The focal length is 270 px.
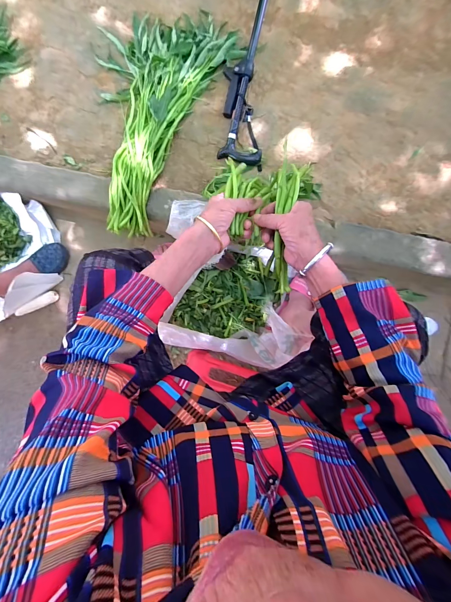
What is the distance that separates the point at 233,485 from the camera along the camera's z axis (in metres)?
0.213

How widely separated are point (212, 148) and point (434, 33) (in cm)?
68.5

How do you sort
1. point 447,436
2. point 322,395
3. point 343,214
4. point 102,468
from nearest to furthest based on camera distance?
1. point 102,468
2. point 447,436
3. point 322,395
4. point 343,214

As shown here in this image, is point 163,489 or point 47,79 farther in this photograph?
point 47,79

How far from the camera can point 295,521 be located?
18.9 cm

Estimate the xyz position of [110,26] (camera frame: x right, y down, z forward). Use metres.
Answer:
(-0.324, -0.774, 0.751)

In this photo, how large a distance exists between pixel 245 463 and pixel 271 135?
2.543 feet

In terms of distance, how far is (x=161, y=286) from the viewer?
0.329 meters

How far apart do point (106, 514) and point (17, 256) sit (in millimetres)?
882

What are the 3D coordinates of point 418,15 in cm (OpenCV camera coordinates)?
(51.7, -76.1, 71.1)

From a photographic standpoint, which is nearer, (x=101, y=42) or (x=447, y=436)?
(x=447, y=436)

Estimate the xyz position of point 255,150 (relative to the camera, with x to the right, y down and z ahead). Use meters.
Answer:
(0.080, -0.404, 0.716)

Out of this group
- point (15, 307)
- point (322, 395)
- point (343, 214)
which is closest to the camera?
point (322, 395)

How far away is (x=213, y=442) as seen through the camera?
254 mm

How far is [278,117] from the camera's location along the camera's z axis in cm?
72.5

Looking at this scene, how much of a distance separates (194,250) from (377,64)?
80.8 centimetres

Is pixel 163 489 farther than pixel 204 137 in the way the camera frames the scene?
No

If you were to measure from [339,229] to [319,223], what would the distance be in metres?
0.055

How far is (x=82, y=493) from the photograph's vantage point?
18.4 centimetres

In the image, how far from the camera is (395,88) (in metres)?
0.711

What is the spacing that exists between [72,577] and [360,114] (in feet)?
3.223

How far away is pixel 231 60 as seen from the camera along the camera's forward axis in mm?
719

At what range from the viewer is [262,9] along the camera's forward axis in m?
0.694
